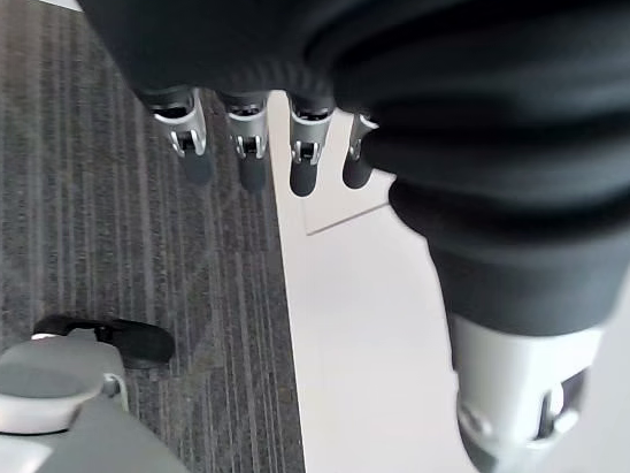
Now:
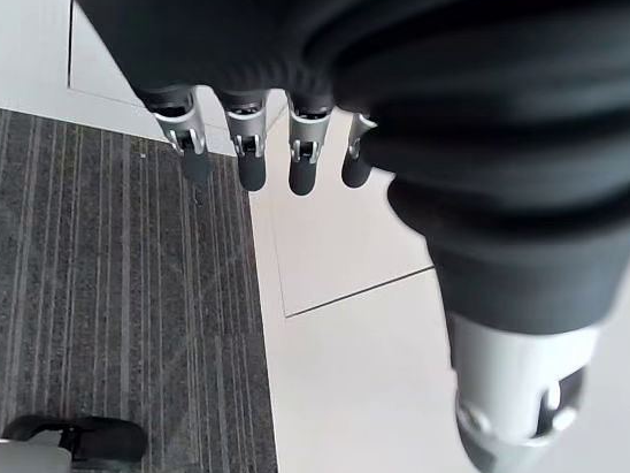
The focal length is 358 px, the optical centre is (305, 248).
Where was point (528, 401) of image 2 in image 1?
on the gripper
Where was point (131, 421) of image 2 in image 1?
[158, 326]
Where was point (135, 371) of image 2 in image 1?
[158, 279]
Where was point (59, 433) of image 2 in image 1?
[92, 331]
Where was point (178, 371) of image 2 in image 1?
[201, 282]
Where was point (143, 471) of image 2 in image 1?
[171, 371]
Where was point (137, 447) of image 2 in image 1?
[165, 349]
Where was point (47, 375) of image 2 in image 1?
[73, 278]
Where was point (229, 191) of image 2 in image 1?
hidden
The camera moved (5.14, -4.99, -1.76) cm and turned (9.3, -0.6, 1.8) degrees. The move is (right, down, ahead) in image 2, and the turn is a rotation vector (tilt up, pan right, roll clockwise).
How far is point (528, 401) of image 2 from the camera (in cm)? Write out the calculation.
Same point in image 1: it moves with the camera, so can't triangulate
Depth ≈ 6.7 cm
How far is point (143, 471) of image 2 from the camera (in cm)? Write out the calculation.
Same point in image 1: (171, 371)
Lens distortion: small
Without the rotation = (171, 371) rotated by (-9.3, 0.6, -1.8) degrees = (171, 444)
Shift in x = 171 - 143 = 28 px
Pixels from centre = 171 - 305 = -134 px
Depth = (focal length * move right - pixels from centre * move ahead) / shift = (358 * 5.14 - (-134) * (-1.76)) / 28 = (1840.12 - 235.84) / 28 = 1604.28 / 28 = 57.3 cm
